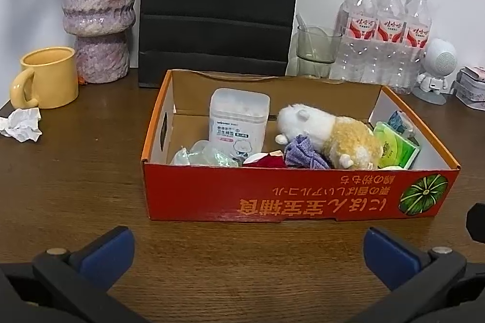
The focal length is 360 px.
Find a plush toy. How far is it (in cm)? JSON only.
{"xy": [347, 142], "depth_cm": 38.4}
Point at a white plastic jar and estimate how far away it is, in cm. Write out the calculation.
Position in the image: (236, 114)
Edge pixels: (210, 120), (265, 129)
Size in pixels = √((265 - 210)² + (129 - 120)²) = 56 px
Physical size ≈ 6.3 cm
Depth = focal length · physical size / size in pixels = 360 · 6.3 / 56 = 40.5 cm
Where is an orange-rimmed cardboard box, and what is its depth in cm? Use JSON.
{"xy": [180, 192], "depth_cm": 32.6}
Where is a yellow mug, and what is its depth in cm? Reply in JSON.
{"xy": [46, 83], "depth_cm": 49.4}
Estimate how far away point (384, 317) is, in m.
0.064
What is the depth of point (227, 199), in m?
0.334
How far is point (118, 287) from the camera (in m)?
0.273
